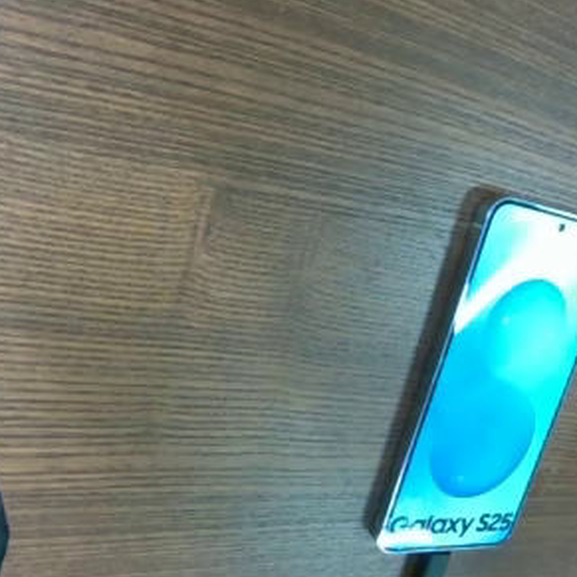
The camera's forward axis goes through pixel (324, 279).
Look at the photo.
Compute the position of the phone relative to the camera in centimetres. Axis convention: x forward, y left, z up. 23.4, -8.2, 1.1
